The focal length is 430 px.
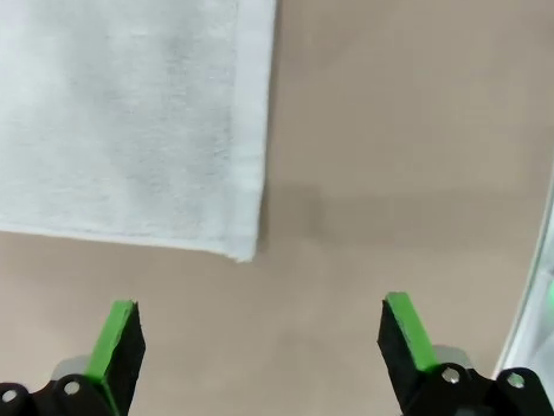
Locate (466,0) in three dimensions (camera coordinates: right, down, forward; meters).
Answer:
(0.097, -0.103, 0.184)

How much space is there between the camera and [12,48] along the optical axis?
0.634 ft

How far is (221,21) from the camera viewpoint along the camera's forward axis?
19.1cm

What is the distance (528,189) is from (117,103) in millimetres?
229

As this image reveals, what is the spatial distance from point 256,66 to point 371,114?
2.39 inches

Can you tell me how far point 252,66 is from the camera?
19.8 cm

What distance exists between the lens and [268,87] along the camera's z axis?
0.202m

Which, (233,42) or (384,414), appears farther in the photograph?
(384,414)

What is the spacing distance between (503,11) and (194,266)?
217 millimetres

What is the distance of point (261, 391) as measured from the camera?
26.6 cm

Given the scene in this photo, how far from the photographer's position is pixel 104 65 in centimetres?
19.8

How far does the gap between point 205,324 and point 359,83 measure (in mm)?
160

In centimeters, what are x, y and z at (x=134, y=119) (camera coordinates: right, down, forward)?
(-7.3, -4.5, 20.7)

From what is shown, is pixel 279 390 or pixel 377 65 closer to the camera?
pixel 377 65

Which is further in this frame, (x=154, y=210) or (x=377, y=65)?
(x=154, y=210)

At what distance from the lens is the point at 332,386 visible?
0.263 meters

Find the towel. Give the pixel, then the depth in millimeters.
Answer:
(72, 76), 199 millimeters

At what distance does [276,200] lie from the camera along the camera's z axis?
221 millimetres
